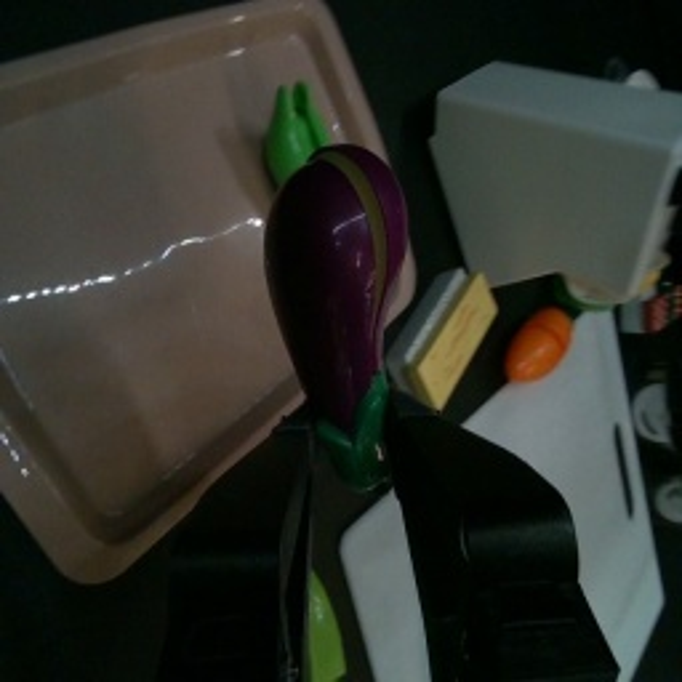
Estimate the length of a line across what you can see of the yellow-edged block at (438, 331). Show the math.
Actual size ≈ 4.0 cm
Opposite edges: (414, 318), (474, 352)
Size in the image = √((474 − 414)² + (352 − 318)²) = 69 px
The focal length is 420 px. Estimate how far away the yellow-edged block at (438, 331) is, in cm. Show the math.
Depth = focal length × actual size / size in the image = 420 × 4.0 / 69 = 24.3 cm
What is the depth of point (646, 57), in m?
0.506
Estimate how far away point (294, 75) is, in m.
0.231
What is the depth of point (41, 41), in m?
0.172
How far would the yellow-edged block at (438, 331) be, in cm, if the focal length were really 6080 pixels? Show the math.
Depth = focal length × actual size / size in the image = 6080 × 4.0 / 69 = 352.5 cm
